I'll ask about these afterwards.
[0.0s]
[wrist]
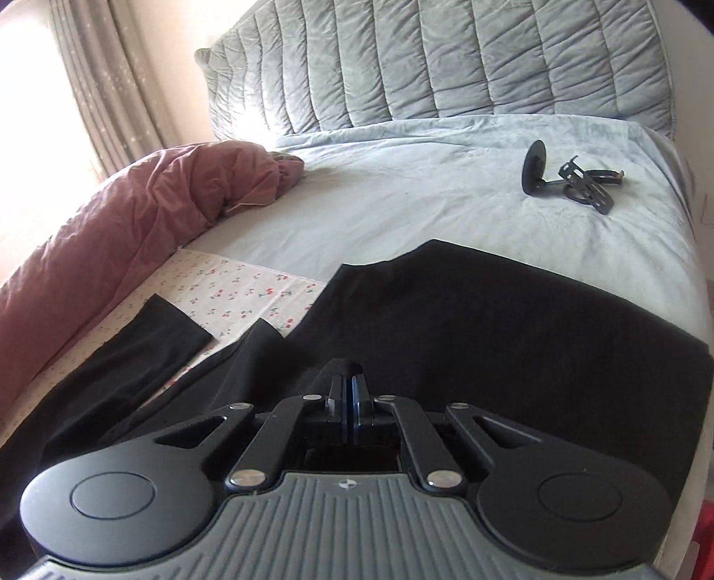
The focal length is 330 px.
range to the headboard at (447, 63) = 0.545 metres
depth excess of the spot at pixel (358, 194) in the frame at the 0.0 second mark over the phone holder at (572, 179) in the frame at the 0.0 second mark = 0.209 metres
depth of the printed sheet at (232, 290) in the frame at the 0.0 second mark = 0.397 metres
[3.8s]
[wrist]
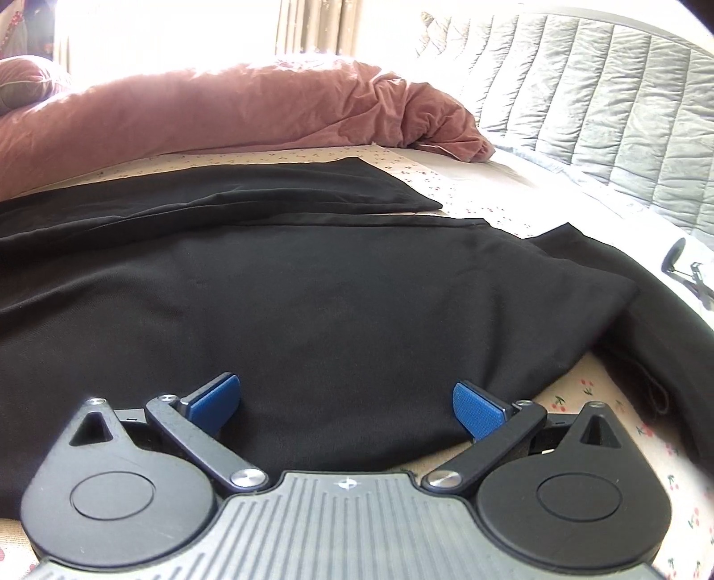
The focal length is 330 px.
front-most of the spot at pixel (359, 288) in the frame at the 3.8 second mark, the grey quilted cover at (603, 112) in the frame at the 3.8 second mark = the spot at pixel (359, 288) in the frame at the 3.8 second mark
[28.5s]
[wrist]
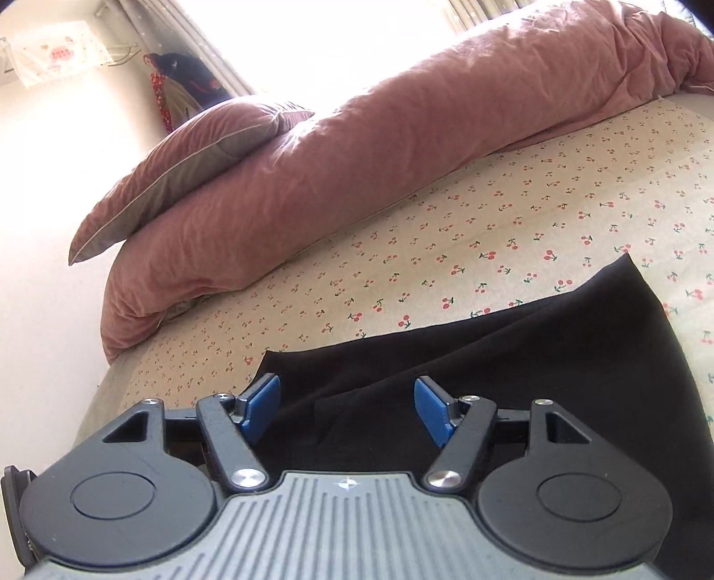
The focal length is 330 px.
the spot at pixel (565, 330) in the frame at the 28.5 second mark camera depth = 0.193 metres
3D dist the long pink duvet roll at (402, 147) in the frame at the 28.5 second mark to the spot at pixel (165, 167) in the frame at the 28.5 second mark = 0.433 metres
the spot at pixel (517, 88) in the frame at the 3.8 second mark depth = 0.829 metres
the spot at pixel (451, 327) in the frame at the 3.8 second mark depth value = 0.184 metres
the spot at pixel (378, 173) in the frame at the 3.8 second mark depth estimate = 0.443 metres
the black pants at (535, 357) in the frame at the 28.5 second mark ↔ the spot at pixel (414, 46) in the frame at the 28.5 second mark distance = 2.313 metres
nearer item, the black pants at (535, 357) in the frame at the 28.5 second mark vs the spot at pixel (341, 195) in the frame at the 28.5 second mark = the black pants at (535, 357) in the frame at the 28.5 second mark
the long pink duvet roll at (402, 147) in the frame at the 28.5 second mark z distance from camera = 0.418 metres
